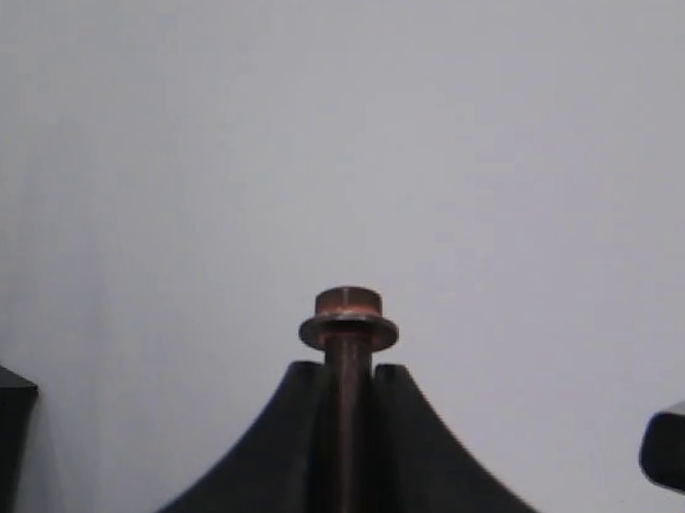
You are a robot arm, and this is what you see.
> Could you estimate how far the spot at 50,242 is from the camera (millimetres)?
1354 millimetres.
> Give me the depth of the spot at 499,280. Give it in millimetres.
763 millimetres.
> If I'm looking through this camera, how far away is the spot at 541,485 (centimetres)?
72.4 centimetres.
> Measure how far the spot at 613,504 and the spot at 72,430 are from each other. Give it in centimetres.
102.7 centimetres.
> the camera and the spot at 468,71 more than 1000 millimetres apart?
No.
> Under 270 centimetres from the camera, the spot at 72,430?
Yes.
